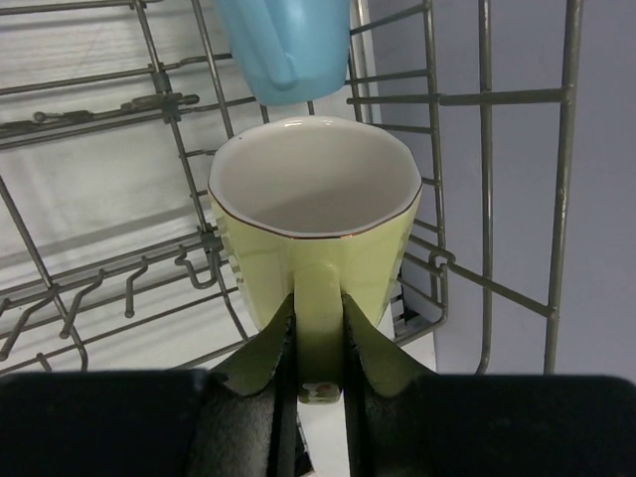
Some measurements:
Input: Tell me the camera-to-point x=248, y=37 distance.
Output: Roughly 196 millimetres
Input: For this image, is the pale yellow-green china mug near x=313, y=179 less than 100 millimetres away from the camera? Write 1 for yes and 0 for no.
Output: 0
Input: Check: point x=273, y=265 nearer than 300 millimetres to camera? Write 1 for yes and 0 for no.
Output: 1
